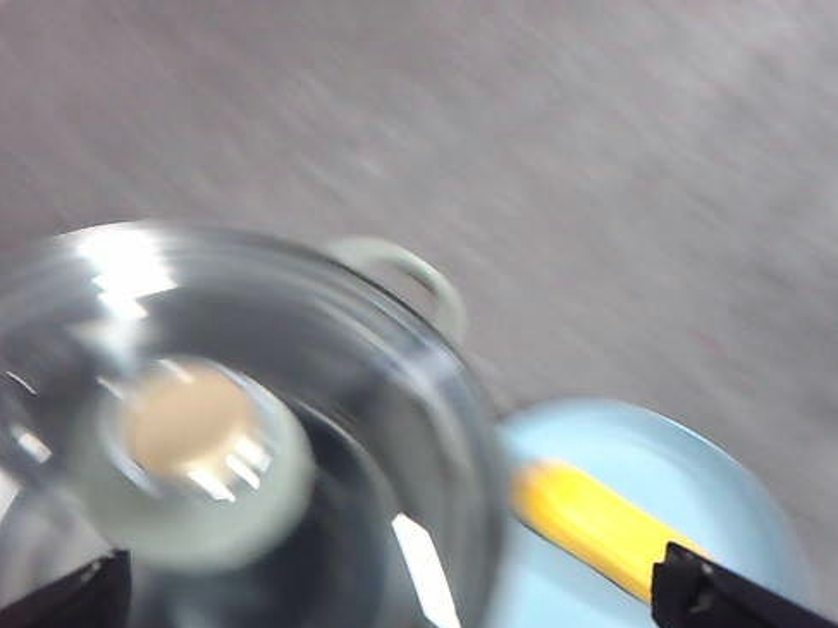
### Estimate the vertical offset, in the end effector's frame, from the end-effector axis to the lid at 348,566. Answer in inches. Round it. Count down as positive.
5

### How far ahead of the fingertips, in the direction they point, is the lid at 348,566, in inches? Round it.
8

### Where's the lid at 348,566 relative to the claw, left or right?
left

